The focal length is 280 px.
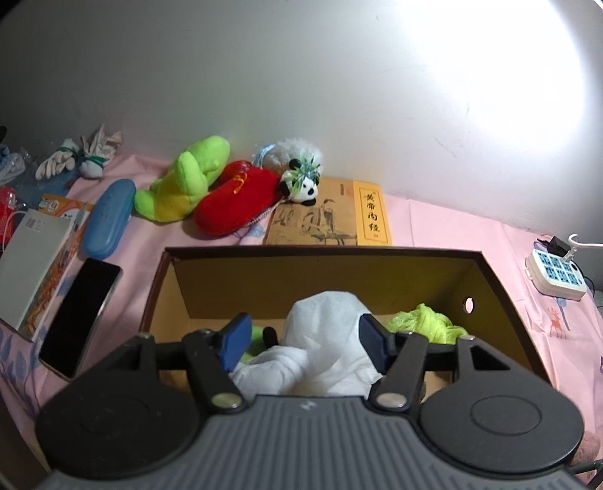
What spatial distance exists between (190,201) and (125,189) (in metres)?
0.128

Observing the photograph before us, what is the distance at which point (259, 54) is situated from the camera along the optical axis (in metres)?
0.375

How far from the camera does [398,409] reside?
0.055 metres

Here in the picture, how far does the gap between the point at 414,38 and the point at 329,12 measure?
0.462 feet

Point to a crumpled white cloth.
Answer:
(323, 339)

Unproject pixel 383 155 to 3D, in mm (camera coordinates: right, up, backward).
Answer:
(134, 176, -486)

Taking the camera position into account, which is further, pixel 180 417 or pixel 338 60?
pixel 338 60

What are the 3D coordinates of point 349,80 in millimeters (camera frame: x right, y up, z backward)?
(63, 280, -398)

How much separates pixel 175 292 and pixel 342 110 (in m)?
0.387

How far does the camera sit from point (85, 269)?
0.977 ft

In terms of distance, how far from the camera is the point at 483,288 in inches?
10.62

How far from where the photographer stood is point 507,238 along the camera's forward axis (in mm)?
501

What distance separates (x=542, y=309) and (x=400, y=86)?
0.459 meters

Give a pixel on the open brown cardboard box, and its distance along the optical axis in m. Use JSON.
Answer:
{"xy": [490, 286], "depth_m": 0.259}

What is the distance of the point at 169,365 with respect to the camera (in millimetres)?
87

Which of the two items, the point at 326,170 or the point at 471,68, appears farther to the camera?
the point at 326,170

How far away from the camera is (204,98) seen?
0.429 meters

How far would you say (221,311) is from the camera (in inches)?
11.10

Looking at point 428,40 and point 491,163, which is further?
point 491,163
